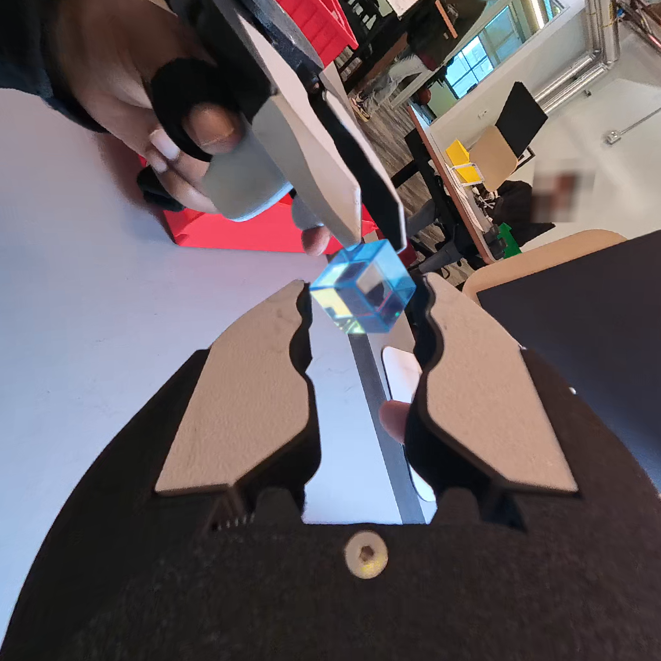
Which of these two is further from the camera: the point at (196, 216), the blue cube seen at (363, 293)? The point at (196, 216)
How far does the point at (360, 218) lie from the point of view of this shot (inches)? About 5.0 in
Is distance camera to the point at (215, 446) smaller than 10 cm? Yes
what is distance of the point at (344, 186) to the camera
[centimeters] About 12.3 cm
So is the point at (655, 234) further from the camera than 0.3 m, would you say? Yes
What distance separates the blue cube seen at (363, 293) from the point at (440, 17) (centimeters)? About 376.2 cm
